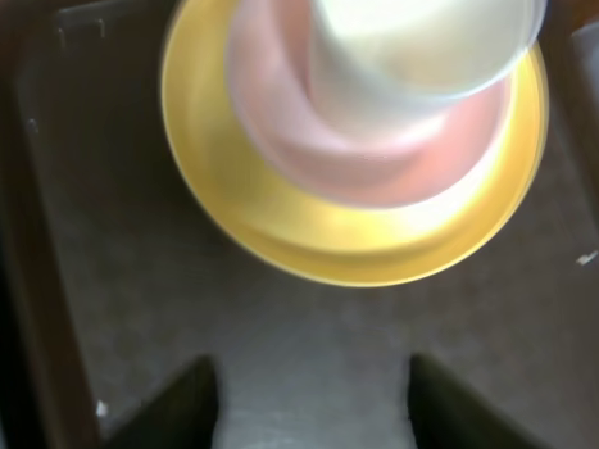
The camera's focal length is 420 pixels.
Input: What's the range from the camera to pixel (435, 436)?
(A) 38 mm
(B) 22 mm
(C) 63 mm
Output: (C)
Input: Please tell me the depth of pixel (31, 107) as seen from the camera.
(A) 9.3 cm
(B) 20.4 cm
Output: (B)
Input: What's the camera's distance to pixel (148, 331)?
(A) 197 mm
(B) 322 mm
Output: (A)
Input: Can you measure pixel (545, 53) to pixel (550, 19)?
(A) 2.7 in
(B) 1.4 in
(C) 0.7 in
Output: (C)
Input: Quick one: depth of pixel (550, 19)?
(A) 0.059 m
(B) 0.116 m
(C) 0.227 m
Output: (C)
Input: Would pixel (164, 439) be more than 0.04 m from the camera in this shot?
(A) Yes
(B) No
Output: (A)
